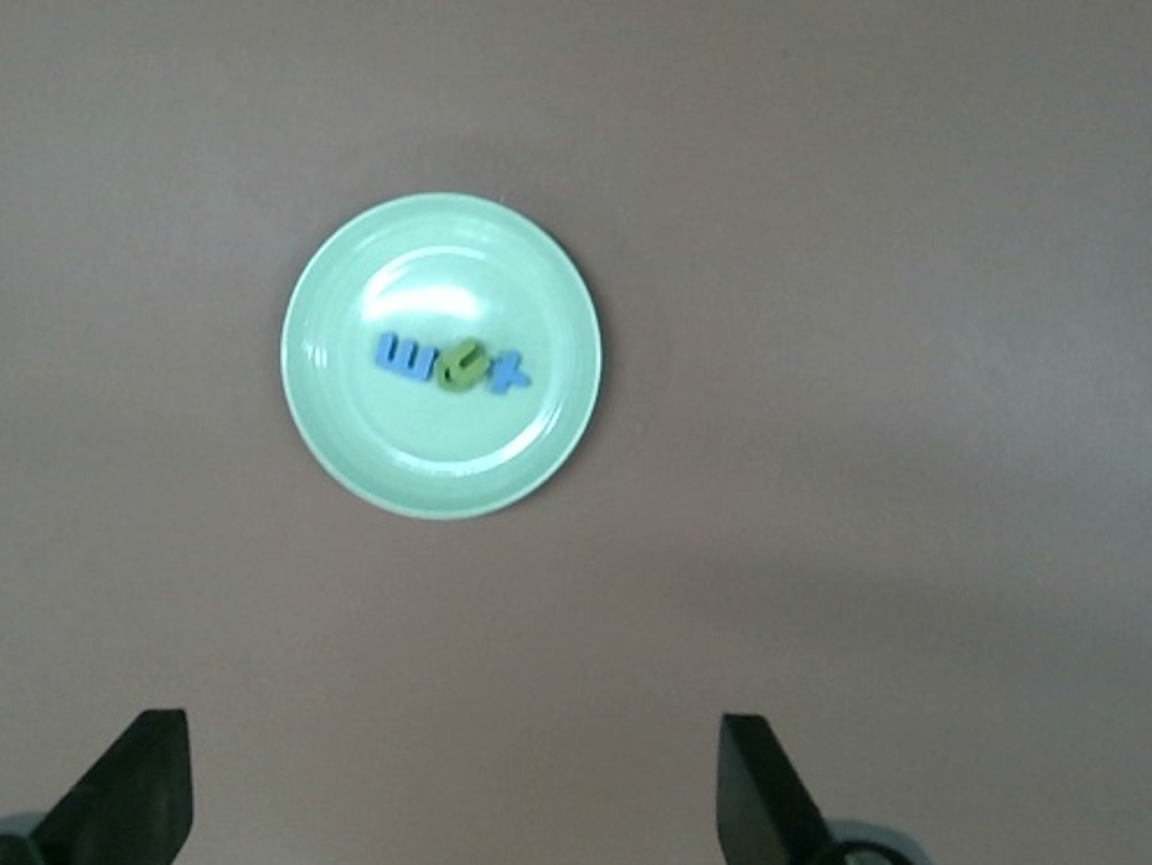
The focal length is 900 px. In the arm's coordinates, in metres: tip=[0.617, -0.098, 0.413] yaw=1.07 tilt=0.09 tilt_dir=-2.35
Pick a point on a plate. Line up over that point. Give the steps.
Plate: at (443, 332)
Spot straight below the gripper: (554, 480)
Error right in the image ≈ -0.068 m
Error up in the image ≈ 0.097 m
Image right, in the arm's axes = (cos(yaw), sin(yaw)) = (cos(1.07), sin(1.07)) = (0.480, 0.877)
Image up, in the arm's axes = (-sin(yaw), cos(yaw)) = (-0.877, 0.480)
Move = error right × image right + error up × image up = -0.068 × (0.480, 0.877) + 0.097 × (-0.877, 0.480) = (-0.118, -0.013) m
Target = tip + move = (0.617, -0.098) + (-0.118, -0.013) = (0.499, -0.111) m
Length of the move = √((-0.118)² + (-0.013)²) = 0.119 m
Already lined up (within 0.02 m)? 0.119 ≥ 0.02, so no
